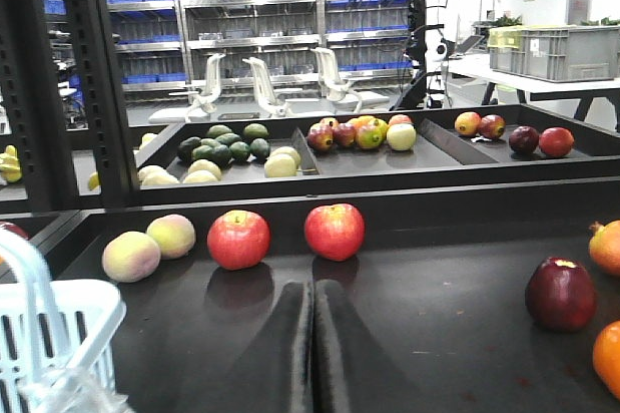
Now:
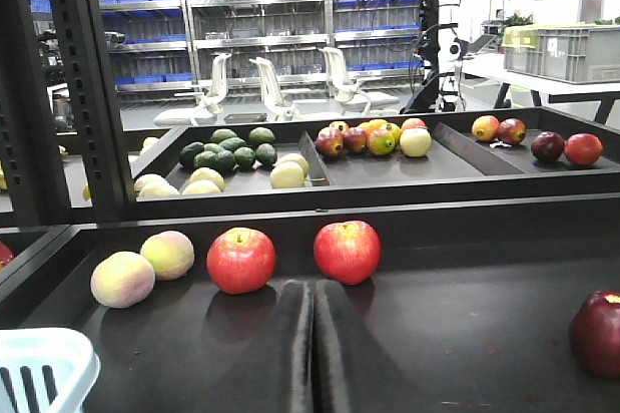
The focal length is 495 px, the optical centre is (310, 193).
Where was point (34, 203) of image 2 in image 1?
[46, 190]
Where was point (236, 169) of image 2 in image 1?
[232, 163]
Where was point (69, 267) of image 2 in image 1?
[81, 247]
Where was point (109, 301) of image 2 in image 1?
[119, 275]
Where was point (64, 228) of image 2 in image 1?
[75, 212]
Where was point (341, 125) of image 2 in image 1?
[331, 121]
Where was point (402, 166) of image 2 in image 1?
[388, 159]
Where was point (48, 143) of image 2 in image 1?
[59, 135]
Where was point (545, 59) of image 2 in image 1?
[528, 59]
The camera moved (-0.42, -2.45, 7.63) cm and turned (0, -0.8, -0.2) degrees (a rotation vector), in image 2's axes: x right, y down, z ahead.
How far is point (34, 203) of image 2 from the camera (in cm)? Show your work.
Match in image 1: (46, 190)
Lens distortion: small
Corrected for the turn = (46, 190) rotated by (0, 0.8, 0.2) degrees = (55, 189)
Disparity in x = 55 − 34 = 21 px
Pixels from centre = 55 − 310 = -255 px
Depth = (focal length × move right − pixels from centre × move ahead) / disparity = (495 × (-0.42) − (-255) × 7.63) / 21 = (-207.9 − (-1945.65)) / 21 = 1737.75 / 21 = 82.8 cm
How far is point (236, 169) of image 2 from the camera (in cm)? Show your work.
Match in image 1: (232, 163)
Lens distortion: small
Corrected for the turn = (232, 163) rotated by (0, 0.8, 0.2) degrees = (239, 163)
Disparity in y = 163 − 169 = -6 px, too small to triangulate
Depth ≈ 133.3 cm
